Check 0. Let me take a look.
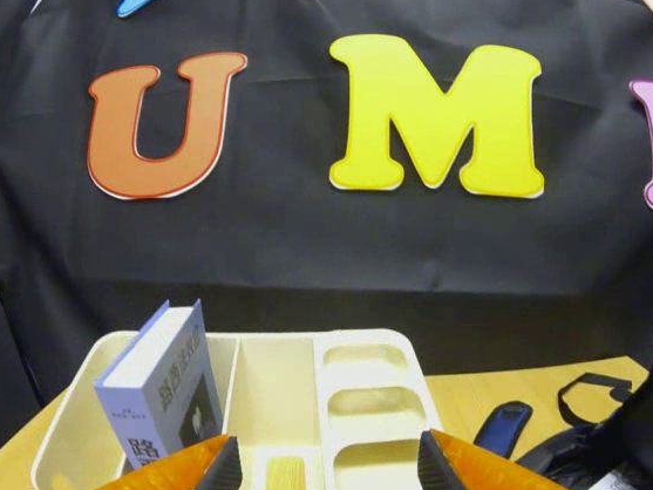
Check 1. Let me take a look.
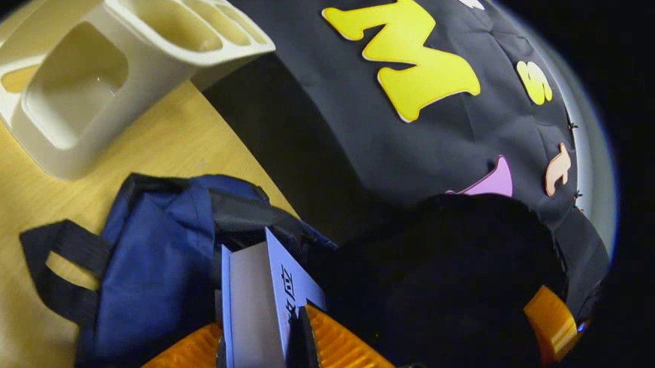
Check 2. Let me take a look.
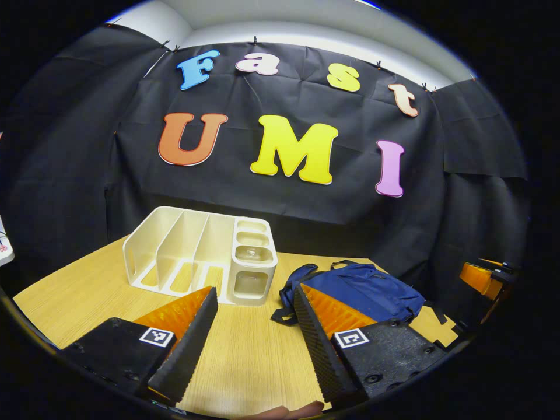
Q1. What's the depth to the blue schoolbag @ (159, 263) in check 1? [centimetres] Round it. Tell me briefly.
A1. Around 12 cm.

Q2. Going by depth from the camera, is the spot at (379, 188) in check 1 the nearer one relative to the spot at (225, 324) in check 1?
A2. No

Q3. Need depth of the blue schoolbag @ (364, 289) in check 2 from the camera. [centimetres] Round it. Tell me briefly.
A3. 42 cm from the camera.

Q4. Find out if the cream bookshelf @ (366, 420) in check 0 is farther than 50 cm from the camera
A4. No

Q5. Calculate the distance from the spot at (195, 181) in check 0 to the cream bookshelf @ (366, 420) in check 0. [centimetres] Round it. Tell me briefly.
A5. It's about 48 cm.

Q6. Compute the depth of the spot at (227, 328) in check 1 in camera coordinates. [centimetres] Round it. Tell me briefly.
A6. Estimated at 9 cm.

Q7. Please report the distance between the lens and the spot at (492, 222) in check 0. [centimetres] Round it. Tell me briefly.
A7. Close to 54 cm.

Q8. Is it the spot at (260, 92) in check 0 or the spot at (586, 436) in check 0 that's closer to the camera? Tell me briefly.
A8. Pretty sure it's the spot at (586, 436) in check 0.

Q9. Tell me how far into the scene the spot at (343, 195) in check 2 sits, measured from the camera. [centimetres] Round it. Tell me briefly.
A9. 75 cm, roughly.

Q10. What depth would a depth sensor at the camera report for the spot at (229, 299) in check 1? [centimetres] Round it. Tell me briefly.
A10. Somewhere near 11 cm.

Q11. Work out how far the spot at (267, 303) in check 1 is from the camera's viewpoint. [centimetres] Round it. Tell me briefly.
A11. About 10 cm from the camera.

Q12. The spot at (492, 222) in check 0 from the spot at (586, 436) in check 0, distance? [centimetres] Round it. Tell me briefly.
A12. Looks like 38 cm.

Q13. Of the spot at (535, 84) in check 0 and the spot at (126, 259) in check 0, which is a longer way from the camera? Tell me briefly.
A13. It's the spot at (126, 259) in check 0.

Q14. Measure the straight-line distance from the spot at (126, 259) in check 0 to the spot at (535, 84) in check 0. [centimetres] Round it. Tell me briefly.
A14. I get 77 cm.

